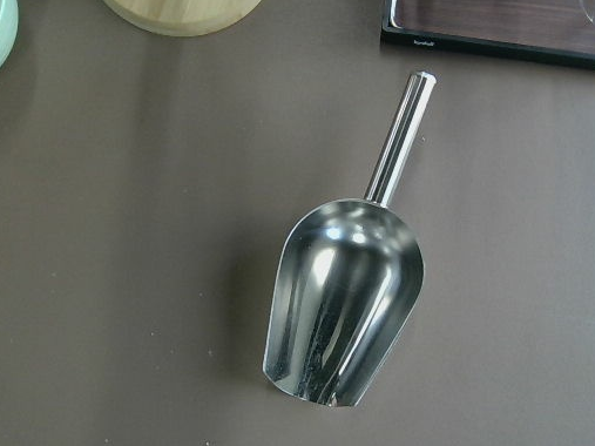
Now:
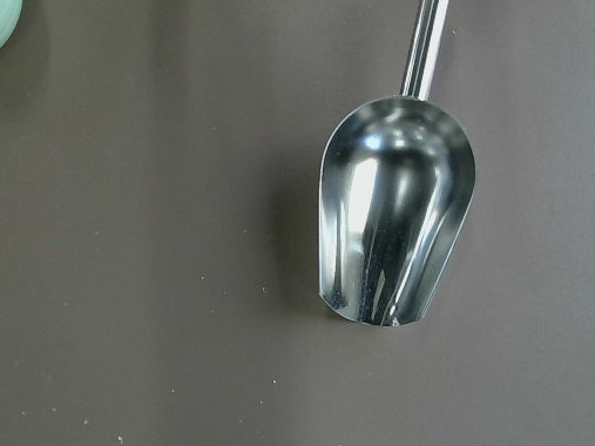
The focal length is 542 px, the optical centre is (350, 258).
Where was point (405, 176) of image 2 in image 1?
[360, 268]
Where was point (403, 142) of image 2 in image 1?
[362, 236]
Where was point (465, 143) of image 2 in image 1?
[416, 250]
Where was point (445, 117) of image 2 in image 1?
[402, 224]
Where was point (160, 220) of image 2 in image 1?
[119, 270]
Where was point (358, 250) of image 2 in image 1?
[306, 329]
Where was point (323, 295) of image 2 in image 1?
[266, 369]
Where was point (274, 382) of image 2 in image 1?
[207, 443]
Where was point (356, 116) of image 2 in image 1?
[322, 210]
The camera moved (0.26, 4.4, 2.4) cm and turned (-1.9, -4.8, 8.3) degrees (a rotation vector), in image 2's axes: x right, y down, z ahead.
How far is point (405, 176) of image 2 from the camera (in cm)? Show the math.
Match in image 1: (360, 268)
Lens distortion: small
Corrected for the turn = (360, 268) rotated by (1.9, 4.8, -8.3) degrees = (405, 245)
Shift in y = 245 - 176 = 69 px
Pixels from centre = 245 - 258 = -13 px
Depth = (focal length · move down - pixels from centre · move ahead) / shift = (542 · 4.4 - (-13) · 2.4) / 69 = (2384.8 - (-31.2)) / 69 = 2416 / 69 = 35.0 cm
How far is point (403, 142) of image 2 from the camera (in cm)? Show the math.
Match in image 1: (362, 236)
Lens distortion: small
Corrected for the turn = (362, 236) rotated by (1.9, 4.8, -8.3) degrees = (403, 213)
Shift in y = 213 - 142 = 71 px
Pixels from centre = 213 - 258 = -45 px
Depth = (focal length · move down - pixels from centre · move ahead) / shift = (542 · 4.4 - (-45) · 2.4) / 71 = (2384.8 - (-108)) / 71 = 2492.8 / 71 = 35.1 cm
